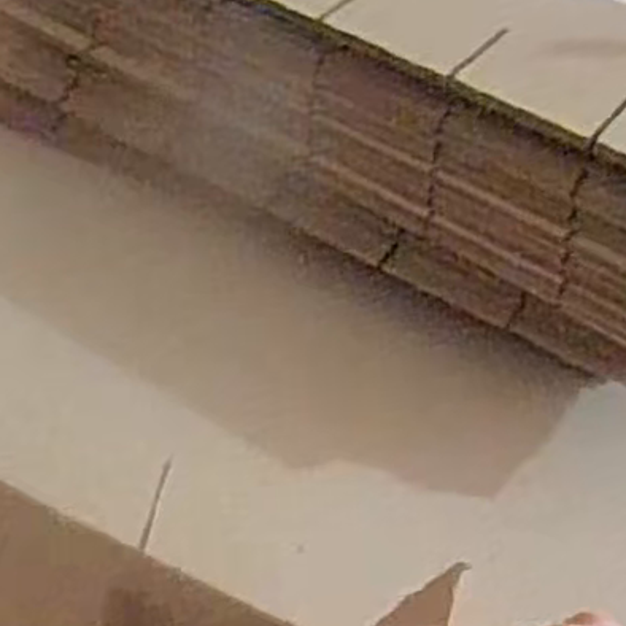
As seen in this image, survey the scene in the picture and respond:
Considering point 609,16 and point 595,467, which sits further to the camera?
point 609,16

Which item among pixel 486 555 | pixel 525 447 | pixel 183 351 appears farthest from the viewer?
pixel 183 351

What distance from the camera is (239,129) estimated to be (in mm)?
593

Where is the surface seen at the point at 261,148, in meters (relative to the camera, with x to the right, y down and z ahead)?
(-0.028, -0.090, 0.591)

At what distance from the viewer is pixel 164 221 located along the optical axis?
0.630m

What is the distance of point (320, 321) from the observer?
60.3 centimetres

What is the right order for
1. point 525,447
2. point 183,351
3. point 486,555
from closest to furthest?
point 486,555 < point 525,447 < point 183,351

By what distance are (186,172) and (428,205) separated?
0.153 meters

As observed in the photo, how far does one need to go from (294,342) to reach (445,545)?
16.2 centimetres

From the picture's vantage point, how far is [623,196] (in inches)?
19.51

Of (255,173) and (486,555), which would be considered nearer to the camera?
(486,555)

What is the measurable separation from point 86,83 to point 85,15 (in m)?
0.039

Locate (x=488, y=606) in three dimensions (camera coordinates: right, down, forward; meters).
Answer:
(0.081, 0.135, 0.485)

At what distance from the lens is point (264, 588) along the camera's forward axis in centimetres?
51.0

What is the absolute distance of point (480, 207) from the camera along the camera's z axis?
0.535m

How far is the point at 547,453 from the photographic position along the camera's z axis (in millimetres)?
537

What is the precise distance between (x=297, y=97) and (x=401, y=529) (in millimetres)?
232

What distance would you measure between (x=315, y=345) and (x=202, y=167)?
0.119 meters

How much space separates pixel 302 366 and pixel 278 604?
14.7 cm

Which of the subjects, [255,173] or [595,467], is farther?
[255,173]

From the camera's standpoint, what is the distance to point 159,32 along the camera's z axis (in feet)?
1.972

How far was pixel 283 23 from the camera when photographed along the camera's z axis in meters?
0.562

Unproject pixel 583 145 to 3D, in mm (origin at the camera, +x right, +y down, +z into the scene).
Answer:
(127, -78, 499)
